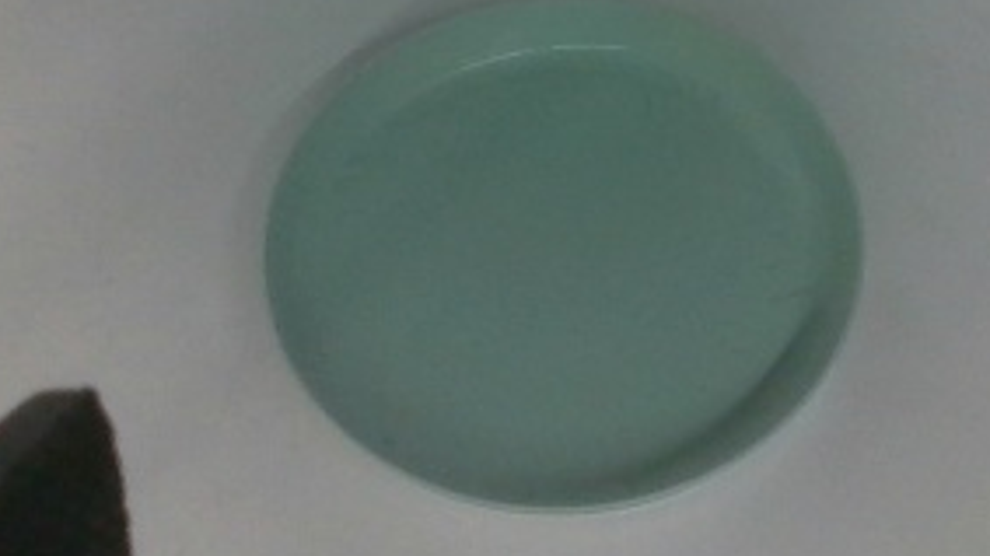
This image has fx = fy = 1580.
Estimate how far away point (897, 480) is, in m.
0.464
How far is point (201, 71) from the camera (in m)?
0.583
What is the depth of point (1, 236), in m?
0.541
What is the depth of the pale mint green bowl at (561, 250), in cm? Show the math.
Actual size ≈ 18.7 cm
Edges: (267, 253), (858, 253)
Size in the image = 858 − 267 = 591 px
Depth = focal length × actual size / size in the image = 1580 × 18.7 / 591 = 50.0 cm
